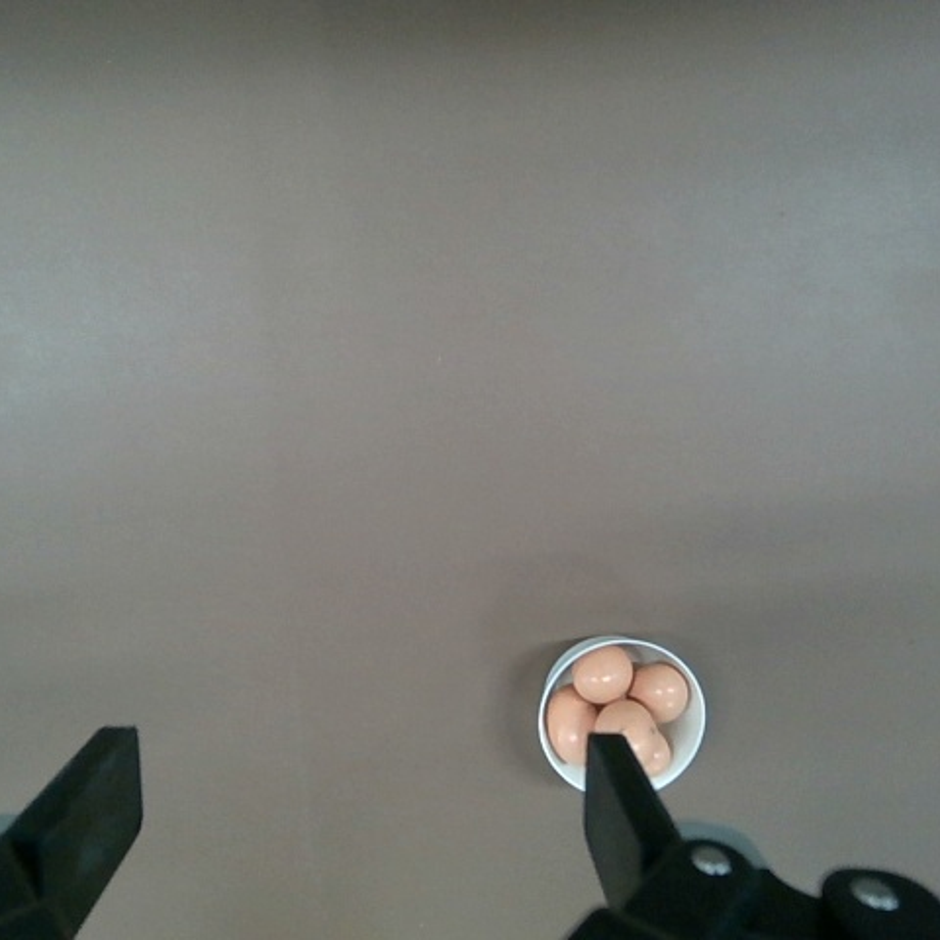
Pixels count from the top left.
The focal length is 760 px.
Would lining up on the egg seen at (604,670) mean heading right? Return a boolean.
true
how far left-right is the white bowl seen at (682,733) relative to the hand
Answer in cm. A rough figure will do. Tell me briefly.
Maybe 20 centimetres to the right.
How much more must the gripper move forward for its fingers to be level with the egg seen at (604,670), in cm? A rough figure will do. Tell me briefly.
Estimated 34 centimetres.
From this vantage point, how far off is the white bowl seen at (682,733), in cm? A rough figure will do. Tell me briefly.
The camera is 53 centimetres from the white bowl seen at (682,733).
